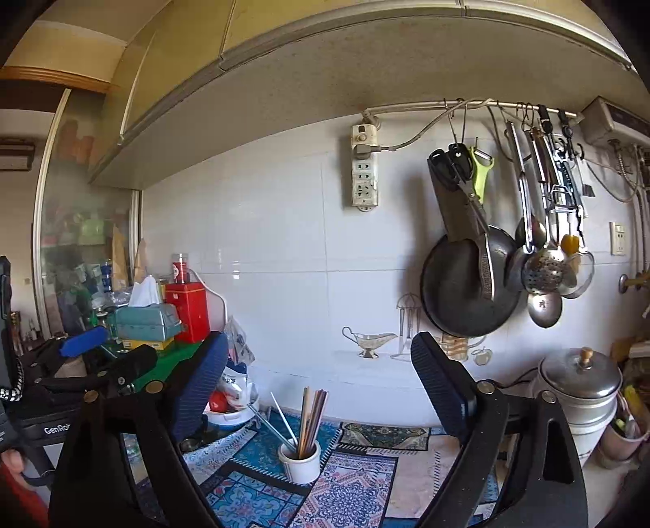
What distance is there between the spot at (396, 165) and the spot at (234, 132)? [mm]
It comes to 431 millimeters.
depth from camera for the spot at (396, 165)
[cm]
The depth is 51.7 centimeters.
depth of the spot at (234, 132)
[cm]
Somewhere near 58.3 centimeters.
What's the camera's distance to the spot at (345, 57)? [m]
About 0.316 meters from the camera.
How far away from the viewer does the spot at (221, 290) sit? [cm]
Depth: 74.5 centimeters.
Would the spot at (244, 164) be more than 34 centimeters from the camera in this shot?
yes
